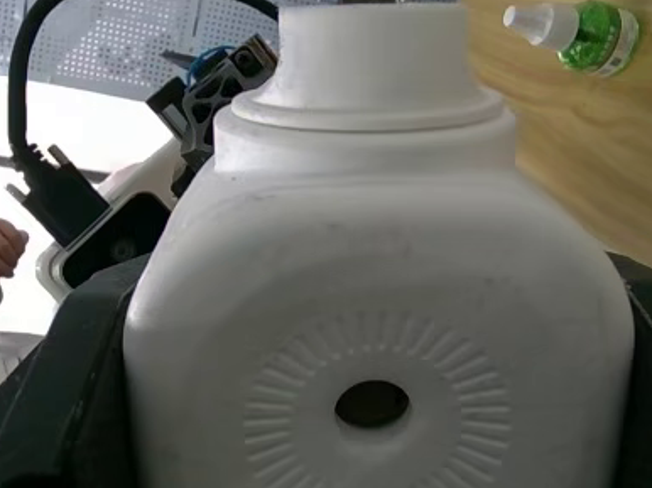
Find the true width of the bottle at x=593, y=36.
Something like 3.7 centimeters.
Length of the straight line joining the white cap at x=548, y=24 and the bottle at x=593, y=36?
3.3 centimeters or so.
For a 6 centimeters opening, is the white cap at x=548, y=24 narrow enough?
yes
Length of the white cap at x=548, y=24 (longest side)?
4.4 centimeters end to end.
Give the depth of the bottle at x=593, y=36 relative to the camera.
It's 43.1 centimeters away.
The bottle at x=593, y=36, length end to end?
8.9 centimeters or so.
